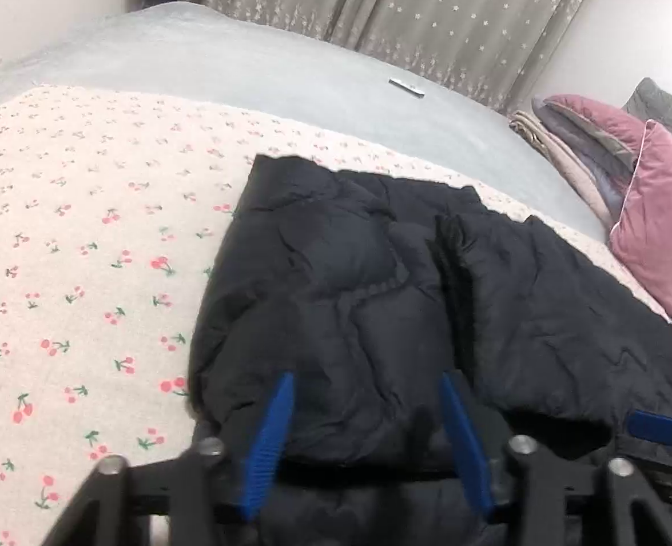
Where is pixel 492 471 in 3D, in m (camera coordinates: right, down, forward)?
(0.035, 0.045, 0.066)

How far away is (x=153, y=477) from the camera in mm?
67

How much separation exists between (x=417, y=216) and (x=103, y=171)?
0.27m

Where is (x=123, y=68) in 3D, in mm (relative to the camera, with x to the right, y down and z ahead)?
(-343, -328, 418)

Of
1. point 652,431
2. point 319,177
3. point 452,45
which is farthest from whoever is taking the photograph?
point 452,45

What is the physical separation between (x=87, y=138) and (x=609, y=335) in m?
0.57

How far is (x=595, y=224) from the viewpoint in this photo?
0.66m

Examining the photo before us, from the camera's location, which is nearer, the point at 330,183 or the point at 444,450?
the point at 444,450

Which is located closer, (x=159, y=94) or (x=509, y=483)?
(x=509, y=483)

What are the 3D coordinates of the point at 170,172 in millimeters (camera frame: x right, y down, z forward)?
(-135, -82, 258)

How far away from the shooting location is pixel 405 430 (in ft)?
0.44

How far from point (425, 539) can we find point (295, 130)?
0.40m

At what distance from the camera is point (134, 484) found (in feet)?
0.21

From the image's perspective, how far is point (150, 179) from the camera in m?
0.24

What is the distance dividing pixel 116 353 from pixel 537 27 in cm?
274.4

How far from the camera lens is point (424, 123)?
63.1 cm

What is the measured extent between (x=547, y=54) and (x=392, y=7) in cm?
114.7

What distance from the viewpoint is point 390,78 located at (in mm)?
875

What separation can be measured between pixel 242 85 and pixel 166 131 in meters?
0.22

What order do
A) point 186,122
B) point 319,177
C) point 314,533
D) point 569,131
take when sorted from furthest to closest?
point 569,131 → point 186,122 → point 319,177 → point 314,533

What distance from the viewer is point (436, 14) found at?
1711mm

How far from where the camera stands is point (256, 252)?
181mm

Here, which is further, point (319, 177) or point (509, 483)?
point (319, 177)
